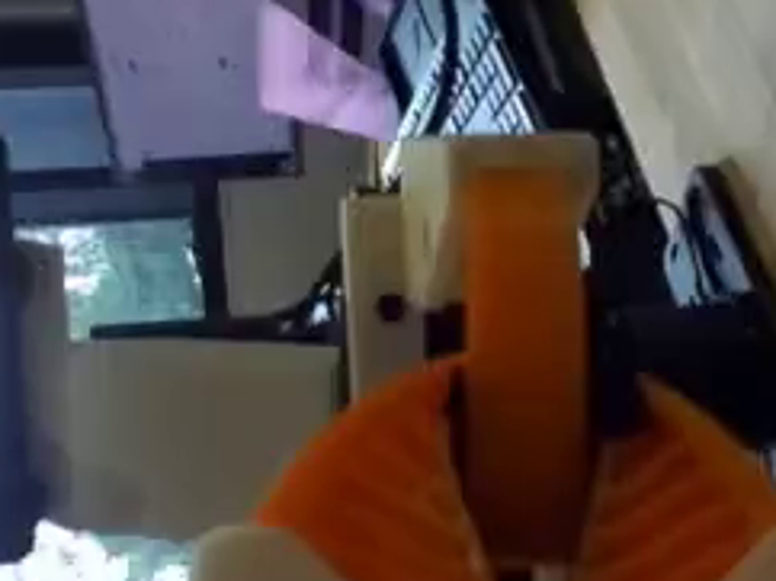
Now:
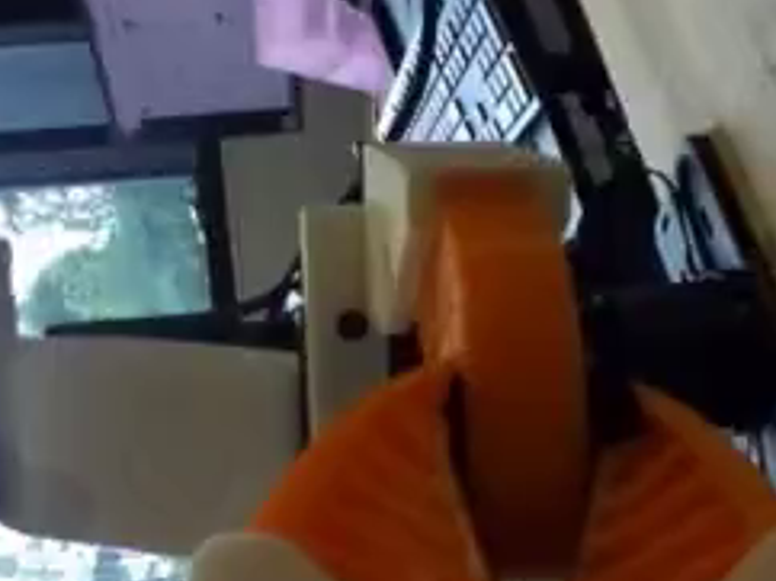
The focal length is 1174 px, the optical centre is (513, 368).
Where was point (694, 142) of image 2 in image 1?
[704, 173]
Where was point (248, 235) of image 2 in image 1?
[244, 277]
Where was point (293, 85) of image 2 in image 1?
[294, 129]
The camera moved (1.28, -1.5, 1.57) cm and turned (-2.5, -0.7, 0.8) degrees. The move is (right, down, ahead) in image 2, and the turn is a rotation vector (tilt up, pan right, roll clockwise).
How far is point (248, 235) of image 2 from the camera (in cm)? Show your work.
Match in image 1: (244, 277)
Lens distortion: small
With the camera's turn undone = (244, 277) rotated by (2.5, 0.7, -0.8) degrees = (256, 229)
Shift in x = 256 - 248 = 8 px, too small to triangulate
Depth by eye ≈ 256.9 cm
